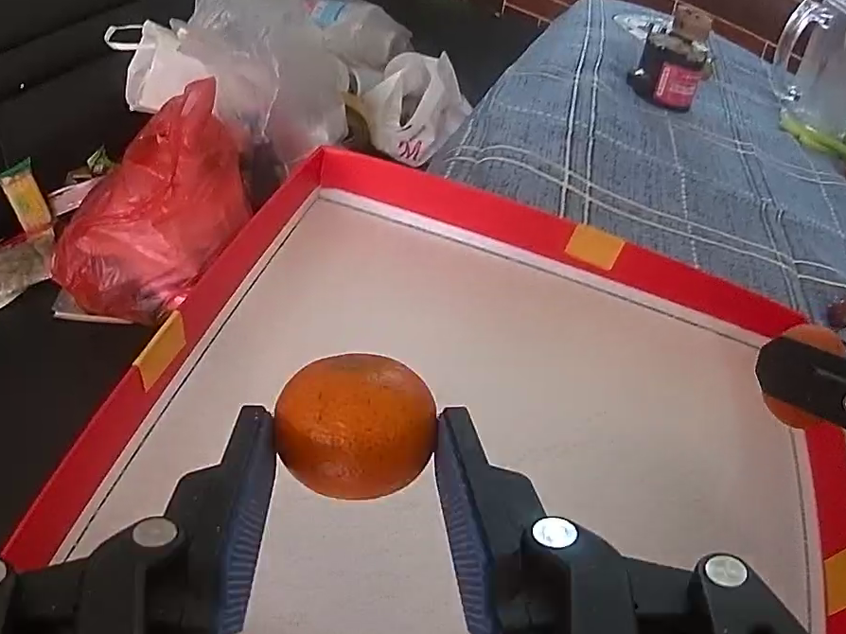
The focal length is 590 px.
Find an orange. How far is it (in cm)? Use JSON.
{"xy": [810, 333], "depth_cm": 14.5}
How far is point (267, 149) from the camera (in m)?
0.70
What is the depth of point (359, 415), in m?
0.11
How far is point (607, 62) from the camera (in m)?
0.47
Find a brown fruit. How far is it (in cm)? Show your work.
Location: (358, 418)
Opposite edges: (355, 354), (355, 499)
Span in the image = 499 - 354 = 145 px
Physical span ~ 2.9 cm
Distance from the camera = focal length * physical span / span in the image = 590 * 2.9 / 145 = 11.8 cm
